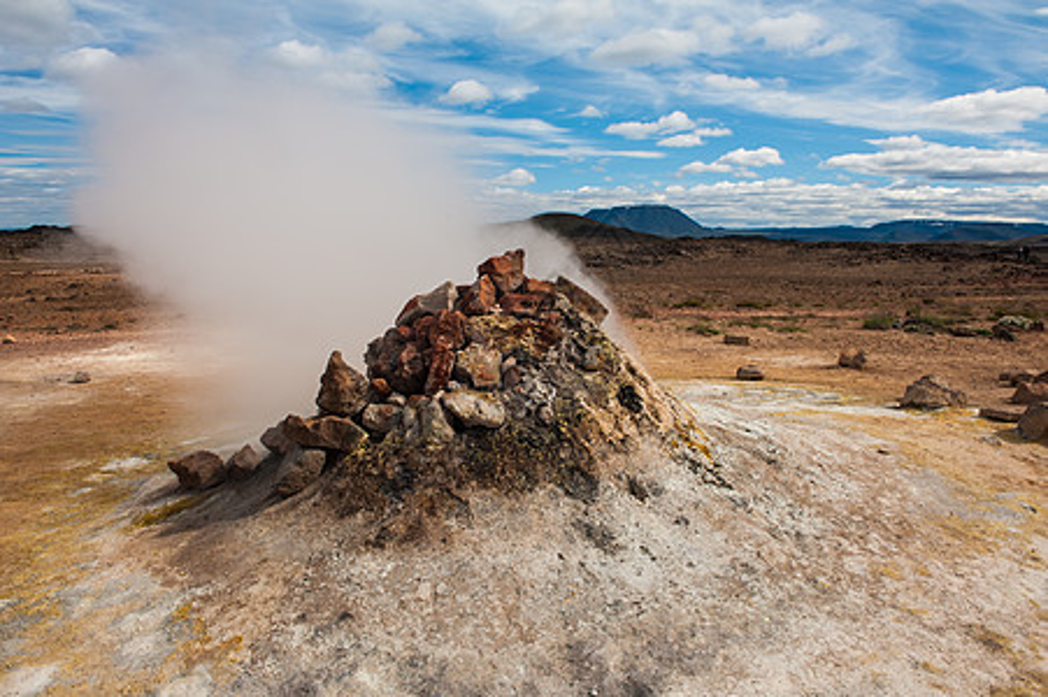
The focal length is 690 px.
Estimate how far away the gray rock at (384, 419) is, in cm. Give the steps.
Opposite edges: (360, 417), (401, 417)
True size ≈ 27.6 cm
Size in pixels = 401 - 360 = 41 px
Distance from the camera = focal length × true size / size in pixels = 690 × 27.6 / 41 = 464.5 cm
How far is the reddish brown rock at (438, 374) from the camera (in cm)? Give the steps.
Opposite edges: (444, 347), (435, 394)
True size ≈ 33.1 cm
Size in pixels = √((444 - 435)² + (394 - 347)²) = 48 px
Distance from the camera = focal length × true size / size in pixels = 690 × 33.1 / 48 = 475.8 cm
